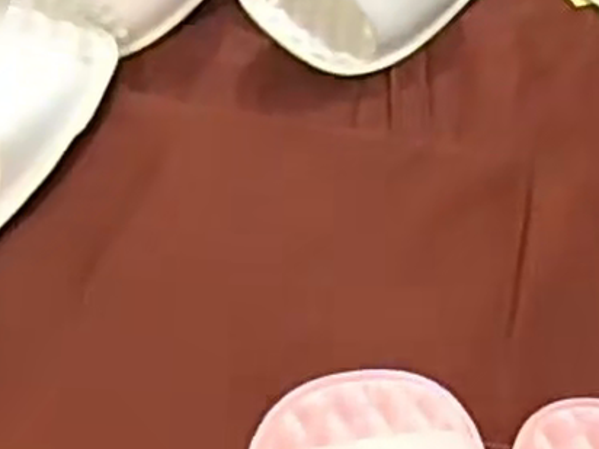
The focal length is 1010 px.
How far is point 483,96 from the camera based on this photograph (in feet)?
1.91

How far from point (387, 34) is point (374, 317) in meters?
0.20

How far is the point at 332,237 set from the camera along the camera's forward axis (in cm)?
50.8

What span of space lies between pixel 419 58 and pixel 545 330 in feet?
0.71

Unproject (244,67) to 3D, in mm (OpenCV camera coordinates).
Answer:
(-31, -93, 598)

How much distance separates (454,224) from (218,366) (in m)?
0.14

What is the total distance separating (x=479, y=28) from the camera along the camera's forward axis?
2.083ft

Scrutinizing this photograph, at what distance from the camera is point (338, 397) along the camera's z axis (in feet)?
1.36

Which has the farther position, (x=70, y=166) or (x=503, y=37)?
(x=503, y=37)

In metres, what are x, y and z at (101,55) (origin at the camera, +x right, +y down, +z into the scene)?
(-0.113, -0.097, 0.586)

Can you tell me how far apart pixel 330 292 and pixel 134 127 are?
0.514 ft

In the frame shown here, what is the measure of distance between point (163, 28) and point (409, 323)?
267mm

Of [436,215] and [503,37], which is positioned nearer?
[436,215]

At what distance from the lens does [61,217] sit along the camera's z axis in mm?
517

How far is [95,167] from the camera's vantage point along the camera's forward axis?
53.9 cm

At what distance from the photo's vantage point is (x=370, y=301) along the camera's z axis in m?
0.48

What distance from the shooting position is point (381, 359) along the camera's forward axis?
1.494 feet

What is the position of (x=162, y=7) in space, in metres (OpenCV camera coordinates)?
(-0.084, -0.133, 0.623)

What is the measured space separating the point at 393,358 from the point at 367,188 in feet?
0.36

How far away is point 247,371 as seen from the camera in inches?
18.07
